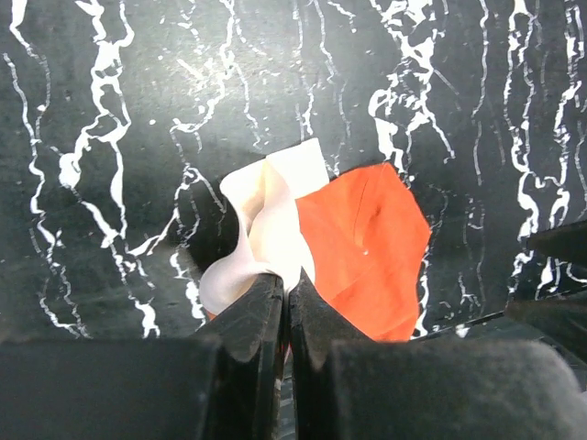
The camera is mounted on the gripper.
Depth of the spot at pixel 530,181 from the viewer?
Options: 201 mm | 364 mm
364 mm
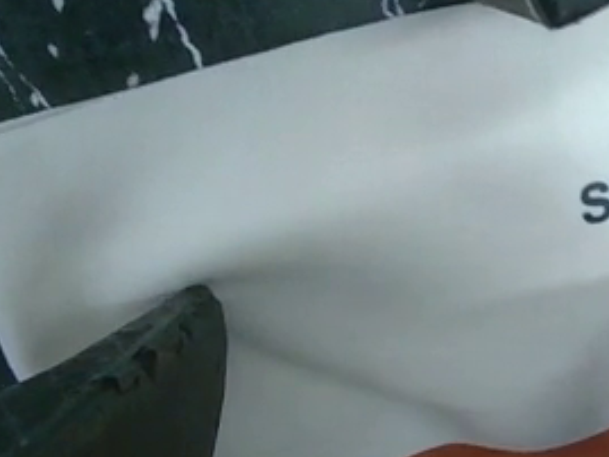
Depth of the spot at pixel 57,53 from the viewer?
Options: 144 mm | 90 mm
144 mm
